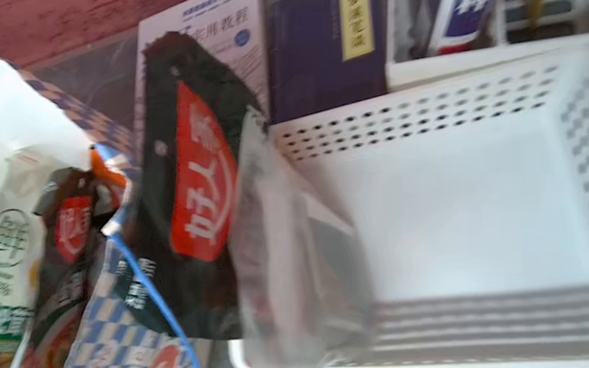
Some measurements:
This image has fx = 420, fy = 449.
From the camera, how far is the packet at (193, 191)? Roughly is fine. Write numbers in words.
Two hundred thirty-five millimetres.
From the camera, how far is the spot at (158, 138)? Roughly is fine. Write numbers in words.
Two hundred twenty-four millimetres.
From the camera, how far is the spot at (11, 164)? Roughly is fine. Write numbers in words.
Three hundred thirty-nine millimetres.
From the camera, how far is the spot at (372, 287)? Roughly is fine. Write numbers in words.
Four hundred ten millimetres.
